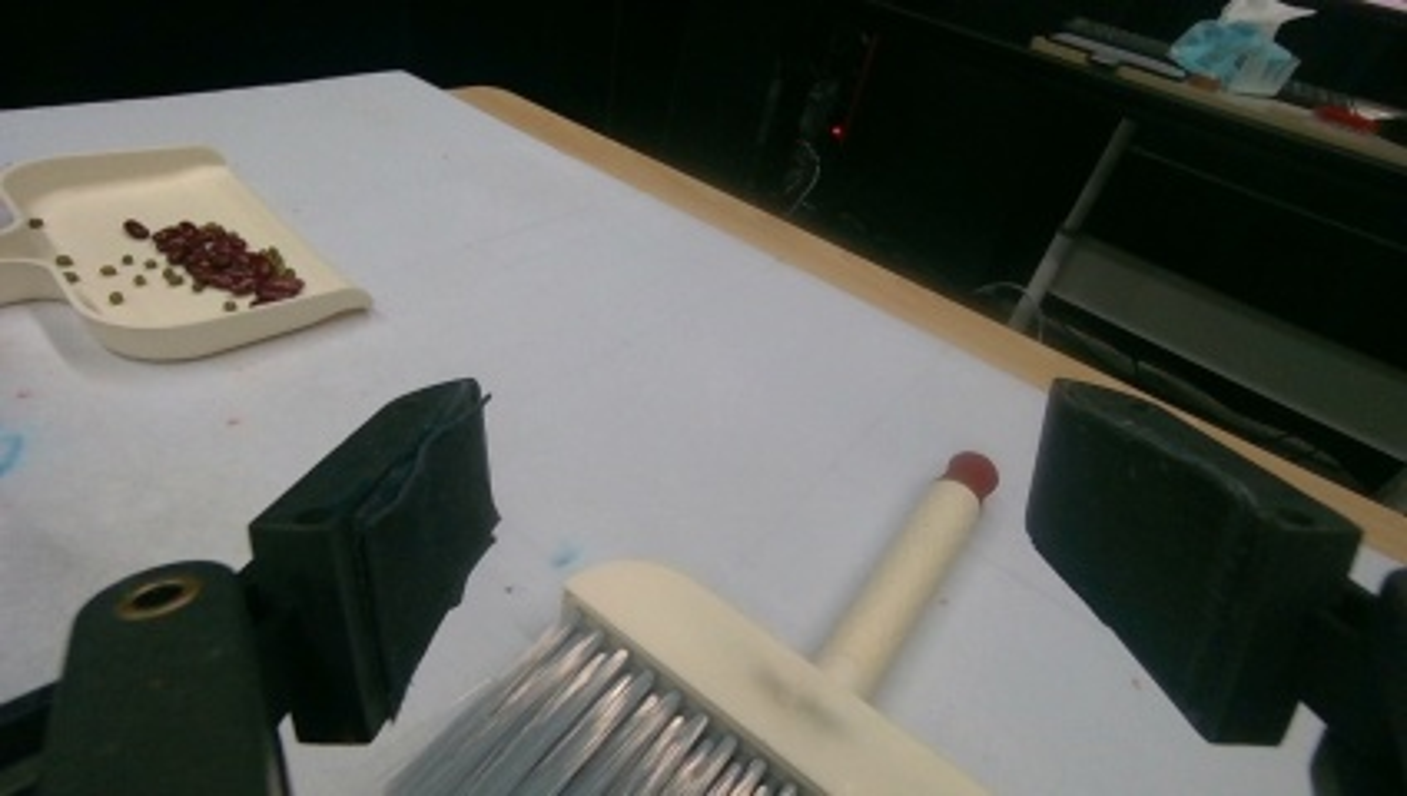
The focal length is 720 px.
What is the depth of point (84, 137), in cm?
42.0
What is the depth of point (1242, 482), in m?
0.069
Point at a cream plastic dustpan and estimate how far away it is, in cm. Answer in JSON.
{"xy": [74, 194], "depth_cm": 36.9}
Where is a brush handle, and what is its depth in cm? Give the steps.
Pixel: (857, 655)
Opposite edges: (884, 554), (935, 586)
Size in the image = √((935 − 884)² + (586 − 554)²) = 60 px
Actual size ≈ 2.0 cm
Depth = focal length × actual size / size in the image = 720 × 2.0 / 60 = 24.0 cm
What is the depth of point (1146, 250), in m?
1.422
